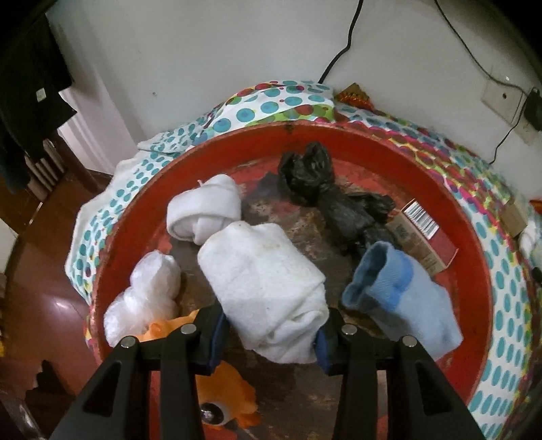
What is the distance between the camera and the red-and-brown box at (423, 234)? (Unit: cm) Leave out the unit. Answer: 13.0
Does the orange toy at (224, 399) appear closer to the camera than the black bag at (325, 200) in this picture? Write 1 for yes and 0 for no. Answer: 1
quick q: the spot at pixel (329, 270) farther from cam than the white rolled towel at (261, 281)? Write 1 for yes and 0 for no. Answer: 1
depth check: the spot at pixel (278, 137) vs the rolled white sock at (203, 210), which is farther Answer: spot at pixel (278, 137)
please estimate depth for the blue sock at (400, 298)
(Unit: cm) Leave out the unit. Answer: 8.9
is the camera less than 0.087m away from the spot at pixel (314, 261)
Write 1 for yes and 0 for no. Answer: 0
